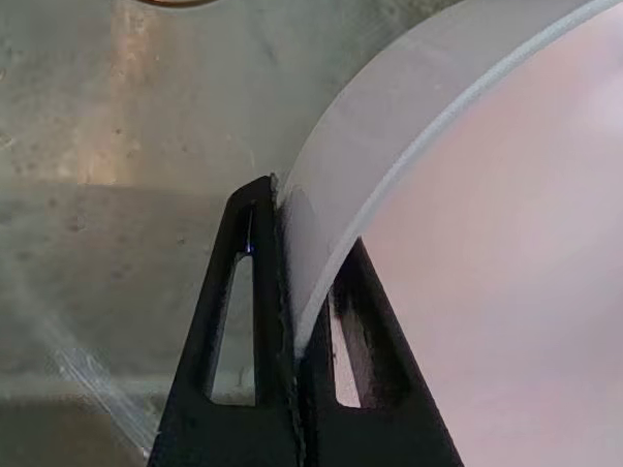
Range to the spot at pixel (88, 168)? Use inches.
It's 12.4 inches away.
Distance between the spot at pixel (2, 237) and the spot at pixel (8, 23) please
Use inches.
Straight line: 3.9 inches.
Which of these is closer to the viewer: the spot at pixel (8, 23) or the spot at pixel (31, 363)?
The closer one is the spot at pixel (8, 23).
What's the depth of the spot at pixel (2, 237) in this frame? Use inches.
It's about 12.1 inches away.
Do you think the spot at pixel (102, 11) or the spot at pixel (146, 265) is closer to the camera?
The spot at pixel (102, 11) sits closer.
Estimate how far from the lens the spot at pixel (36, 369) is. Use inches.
The spot at pixel (36, 369) sits about 13.2 inches away.
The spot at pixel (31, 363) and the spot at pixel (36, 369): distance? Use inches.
Straight line: 0.2 inches.
